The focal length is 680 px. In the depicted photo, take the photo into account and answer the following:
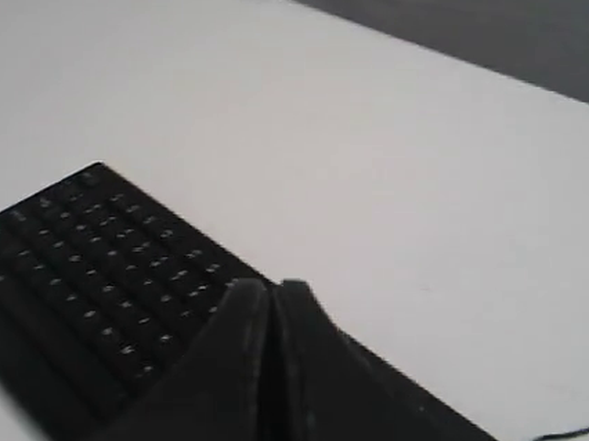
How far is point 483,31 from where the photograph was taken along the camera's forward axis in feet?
3.603

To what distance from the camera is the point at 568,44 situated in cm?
101.9

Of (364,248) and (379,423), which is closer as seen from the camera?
(379,423)

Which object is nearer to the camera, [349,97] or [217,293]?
[217,293]

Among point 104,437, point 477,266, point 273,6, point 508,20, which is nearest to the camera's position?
point 104,437

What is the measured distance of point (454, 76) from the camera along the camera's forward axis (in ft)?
2.228

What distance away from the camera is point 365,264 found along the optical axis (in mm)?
472

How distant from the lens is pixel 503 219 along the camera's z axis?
513mm

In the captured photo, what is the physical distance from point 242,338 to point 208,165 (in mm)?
471

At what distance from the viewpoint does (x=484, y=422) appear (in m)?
0.383

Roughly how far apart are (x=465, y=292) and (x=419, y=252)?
0.044 meters

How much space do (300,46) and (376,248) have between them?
1.061 feet

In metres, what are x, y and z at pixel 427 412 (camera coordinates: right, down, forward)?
(0.066, 0.095, 0.353)

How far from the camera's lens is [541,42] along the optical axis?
1045 mm

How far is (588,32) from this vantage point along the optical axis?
992 mm

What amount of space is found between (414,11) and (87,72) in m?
0.676

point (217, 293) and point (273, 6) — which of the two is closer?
point (217, 293)

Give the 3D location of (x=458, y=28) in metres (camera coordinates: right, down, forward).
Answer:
(0.270, -0.318, 1.125)

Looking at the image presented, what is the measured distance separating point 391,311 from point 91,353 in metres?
0.185

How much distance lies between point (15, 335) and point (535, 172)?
0.404m

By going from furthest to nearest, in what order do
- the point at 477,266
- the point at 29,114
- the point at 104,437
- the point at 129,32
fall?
the point at 129,32, the point at 29,114, the point at 477,266, the point at 104,437

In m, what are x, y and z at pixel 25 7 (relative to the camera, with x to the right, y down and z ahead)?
(-0.324, -0.256, 0.795)

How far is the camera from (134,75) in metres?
0.670
